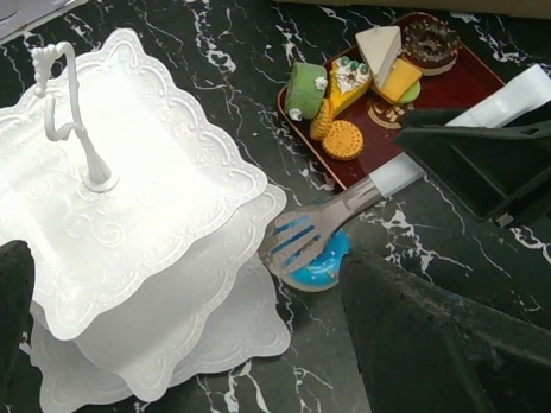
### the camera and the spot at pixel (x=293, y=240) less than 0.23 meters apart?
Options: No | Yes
No

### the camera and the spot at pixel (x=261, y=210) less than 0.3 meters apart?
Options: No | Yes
No

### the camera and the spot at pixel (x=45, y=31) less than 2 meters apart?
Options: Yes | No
Yes

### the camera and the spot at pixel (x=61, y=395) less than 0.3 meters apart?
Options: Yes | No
No

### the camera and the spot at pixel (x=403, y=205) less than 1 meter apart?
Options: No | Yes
Yes

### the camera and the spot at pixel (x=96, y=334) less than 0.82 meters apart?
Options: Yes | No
Yes

